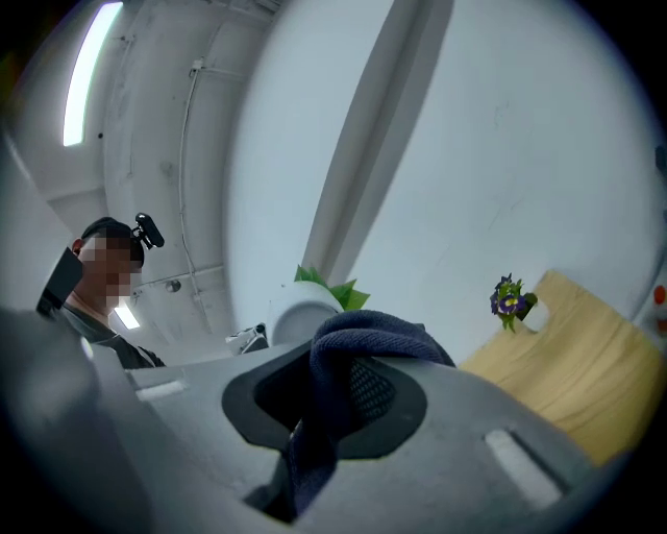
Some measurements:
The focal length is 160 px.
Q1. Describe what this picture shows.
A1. A wide-angle view from a gripper shows a dark blue cloth held at its opening, with potted plants, a light wooden surface, white walls and a person wearing a dark cap and head-mounted device.

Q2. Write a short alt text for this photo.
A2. A fisheye wrist-camera view of a gripper holding a piece of fabric in a white-walled room, with a person at the left.

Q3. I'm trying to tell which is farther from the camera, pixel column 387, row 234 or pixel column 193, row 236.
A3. pixel column 193, row 236

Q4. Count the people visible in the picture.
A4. There is one person visible.

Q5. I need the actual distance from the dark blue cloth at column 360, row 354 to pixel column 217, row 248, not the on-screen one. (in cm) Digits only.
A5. 235.4

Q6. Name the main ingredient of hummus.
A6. Chickpeas

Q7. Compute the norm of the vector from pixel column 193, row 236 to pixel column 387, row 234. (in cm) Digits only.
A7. 210.7

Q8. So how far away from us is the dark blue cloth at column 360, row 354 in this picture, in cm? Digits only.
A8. 7.9

